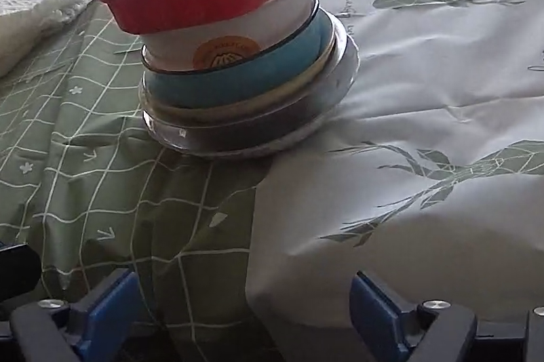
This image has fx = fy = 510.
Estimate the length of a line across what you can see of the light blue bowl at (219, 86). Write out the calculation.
Physical size ~ 13.9 cm
Edge pixels: (153, 98), (332, 30)
Size in the image = sqrt((332 - 153)**2 + (98 - 30)**2) = 191 px
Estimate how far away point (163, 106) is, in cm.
36.5
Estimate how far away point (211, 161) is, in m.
0.380
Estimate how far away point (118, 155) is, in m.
0.425
